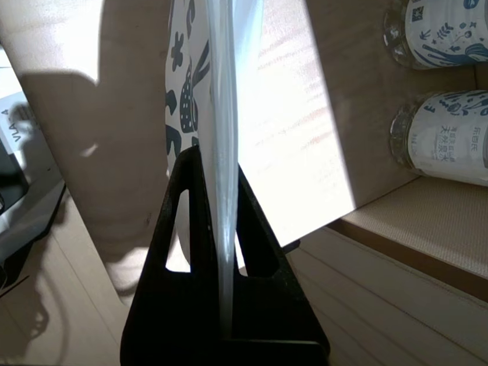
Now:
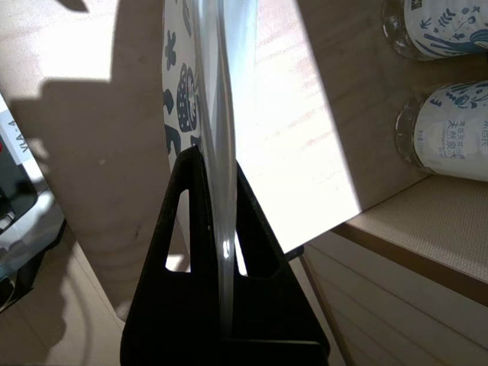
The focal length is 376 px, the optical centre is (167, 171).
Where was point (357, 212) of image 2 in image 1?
[352, 208]
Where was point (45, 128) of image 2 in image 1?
[64, 117]
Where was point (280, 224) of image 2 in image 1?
[281, 218]
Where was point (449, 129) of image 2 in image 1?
[442, 134]
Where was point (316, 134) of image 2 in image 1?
[318, 134]
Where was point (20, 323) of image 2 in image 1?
[2, 314]
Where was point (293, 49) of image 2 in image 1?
[301, 52]
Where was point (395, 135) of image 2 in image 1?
[390, 138]
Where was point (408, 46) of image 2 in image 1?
[406, 55]
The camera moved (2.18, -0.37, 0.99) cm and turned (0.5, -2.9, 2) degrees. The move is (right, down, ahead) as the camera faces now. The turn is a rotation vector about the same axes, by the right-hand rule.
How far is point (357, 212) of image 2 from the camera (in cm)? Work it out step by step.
In image 1: (352, 208)
Lens distortion: small
With the camera's turn undone = (352, 208) rotated by (-0.5, 2.9, -2) degrees = (378, 205)
Shift in x = 378 - 357 = 21 px
Pixels from centre = 378 - 167 = 211 px
Depth = (focal length · move right - pixels from centre · move ahead) / shift = (376 · 2.18 - 211 · 0.99) / 21 = (819.68 - 208.89) / 21 = 610.79 / 21 = 29.1 cm
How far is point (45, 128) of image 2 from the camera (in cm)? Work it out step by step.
In image 1: (64, 117)
Lens distortion: small
With the camera's turn undone = (64, 117) rotated by (-0.5, 2.9, -2) degrees = (83, 124)
Shift in x = 83 - 45 = 38 px
Pixels from centre = 83 - 167 = -84 px
Depth = (focal length · move right - pixels from centre · move ahead) / shift = (376 · 2.18 - (-84) · 0.99) / 38 = (819.68 - (-83.16)) / 38 = 902.84 / 38 = 23.8 cm
